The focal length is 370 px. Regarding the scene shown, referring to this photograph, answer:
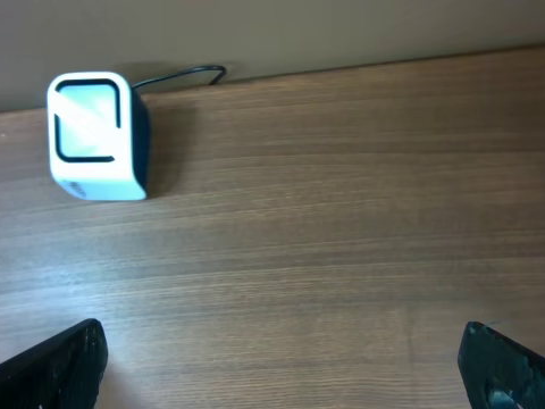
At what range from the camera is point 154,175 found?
44.2 centimetres

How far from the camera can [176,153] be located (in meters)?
0.447

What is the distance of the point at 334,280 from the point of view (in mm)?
389

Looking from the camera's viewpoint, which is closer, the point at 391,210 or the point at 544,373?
the point at 544,373

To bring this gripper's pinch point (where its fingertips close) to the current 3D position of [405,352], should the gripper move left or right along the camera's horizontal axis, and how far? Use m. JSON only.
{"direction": "right", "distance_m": 0.131}

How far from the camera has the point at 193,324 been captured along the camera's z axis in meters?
0.390

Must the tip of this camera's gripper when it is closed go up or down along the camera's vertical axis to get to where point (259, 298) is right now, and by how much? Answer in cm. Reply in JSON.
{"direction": "down", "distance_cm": 6.5}

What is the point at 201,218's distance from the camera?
1.383ft

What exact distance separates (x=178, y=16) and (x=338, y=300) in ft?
1.100

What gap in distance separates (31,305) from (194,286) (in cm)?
18.5

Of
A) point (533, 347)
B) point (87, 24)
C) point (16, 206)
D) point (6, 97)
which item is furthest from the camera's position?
point (6, 97)

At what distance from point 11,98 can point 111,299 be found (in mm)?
305

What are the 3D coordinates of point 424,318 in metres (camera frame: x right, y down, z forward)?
(0.155, 0.116, 0.370)

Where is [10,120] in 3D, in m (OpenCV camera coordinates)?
(-0.339, -0.108, 0.482)

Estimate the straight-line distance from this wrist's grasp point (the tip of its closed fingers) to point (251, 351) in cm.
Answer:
30.6

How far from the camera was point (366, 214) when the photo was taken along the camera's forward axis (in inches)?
15.97

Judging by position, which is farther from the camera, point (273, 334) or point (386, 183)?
point (386, 183)

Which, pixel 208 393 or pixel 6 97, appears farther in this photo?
pixel 6 97

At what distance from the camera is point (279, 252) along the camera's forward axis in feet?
1.321

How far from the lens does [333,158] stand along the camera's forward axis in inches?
16.84

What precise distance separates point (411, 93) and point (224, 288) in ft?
1.043

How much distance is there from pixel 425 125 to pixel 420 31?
10.6cm

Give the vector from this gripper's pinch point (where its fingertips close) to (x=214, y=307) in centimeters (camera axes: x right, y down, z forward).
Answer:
(-6.4, 7.4, 29.8)

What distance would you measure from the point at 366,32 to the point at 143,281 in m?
0.372

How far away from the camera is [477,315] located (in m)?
0.366

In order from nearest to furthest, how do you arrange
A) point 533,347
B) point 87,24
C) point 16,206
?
point 533,347
point 87,24
point 16,206

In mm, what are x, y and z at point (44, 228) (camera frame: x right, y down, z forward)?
(-266, 29, 436)
